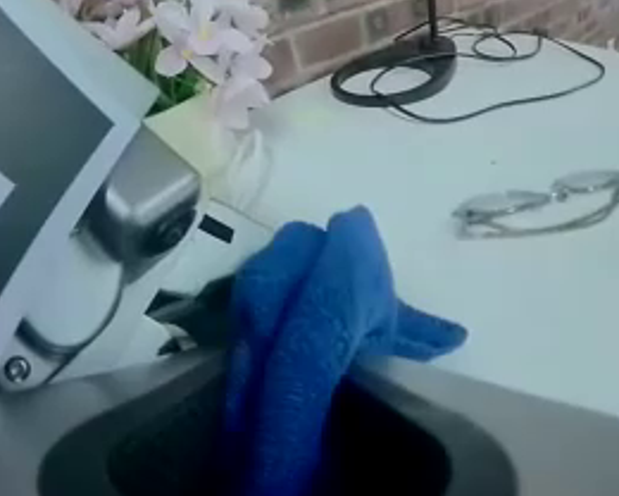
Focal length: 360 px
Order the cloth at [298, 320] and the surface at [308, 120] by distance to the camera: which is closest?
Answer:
cloth at [298, 320]
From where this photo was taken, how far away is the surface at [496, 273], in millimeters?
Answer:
199
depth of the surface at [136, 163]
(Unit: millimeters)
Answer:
74
